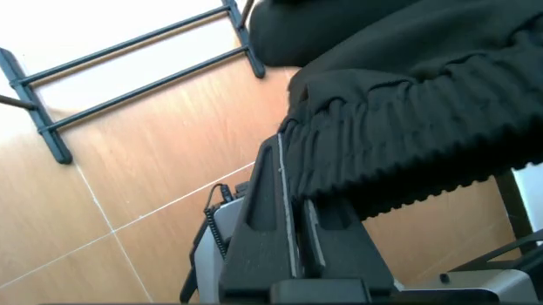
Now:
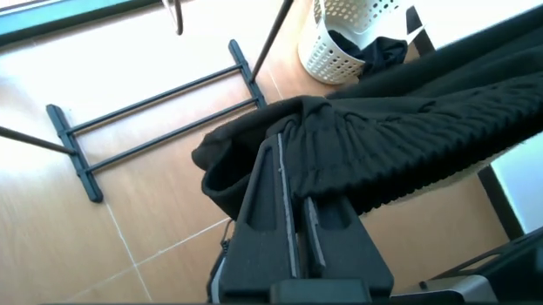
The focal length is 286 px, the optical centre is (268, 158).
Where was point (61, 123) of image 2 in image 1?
[13, 71]
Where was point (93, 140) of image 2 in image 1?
[56, 92]
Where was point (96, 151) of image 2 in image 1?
[59, 104]
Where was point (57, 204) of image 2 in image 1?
[19, 165]
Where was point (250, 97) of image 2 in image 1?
[239, 45]
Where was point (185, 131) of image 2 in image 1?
[162, 84]
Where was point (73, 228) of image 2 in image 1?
[40, 192]
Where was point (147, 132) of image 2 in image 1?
[119, 83]
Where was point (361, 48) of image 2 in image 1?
out of view
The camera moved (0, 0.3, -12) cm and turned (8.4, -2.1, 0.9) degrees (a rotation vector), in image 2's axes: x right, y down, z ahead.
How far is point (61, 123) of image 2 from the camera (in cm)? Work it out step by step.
Match in image 1: (13, 71)
Lens distortion: small
Corrected for the turn = (13, 71) rotated by (-8.4, 2.1, -0.9) degrees = (38, 121)
Parallax in x = 38 − 61 = -23 px
Pixels from centre = 38 − 268 = -230 px
Depth = (focal length × move right − pixels from centre × move ahead) ÷ parallax = (286 × 0 − (-230) × (-12)) ÷ (-23) = (0 − 2760) ÷ (-23) = -2760 ÷ (-23) = 120.0 cm
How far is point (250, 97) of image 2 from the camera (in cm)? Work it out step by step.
Match in image 1: (239, 45)
Lens distortion: small
Corrected for the turn = (239, 45) rotated by (-8.4, 2.1, -0.9) degrees = (249, 92)
Parallax in y = 92 − 97 = -5 px, too small to triangulate
Depth by eye ≈ 143.5 cm
